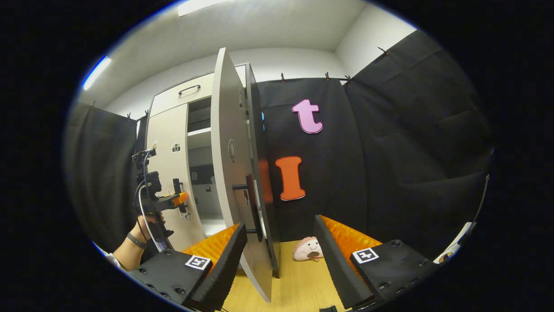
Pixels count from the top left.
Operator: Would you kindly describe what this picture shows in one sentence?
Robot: A fisheye view past two gripper jaws shows a pale cabinet with its door open, black cloth with colourful letter shapes hanging on it, and a small pink toy on a wooden surface.
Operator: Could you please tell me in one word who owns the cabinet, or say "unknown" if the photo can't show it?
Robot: Unknown
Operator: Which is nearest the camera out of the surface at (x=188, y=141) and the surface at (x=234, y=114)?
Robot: The surface at (x=234, y=114).
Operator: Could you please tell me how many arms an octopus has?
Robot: Eight arms
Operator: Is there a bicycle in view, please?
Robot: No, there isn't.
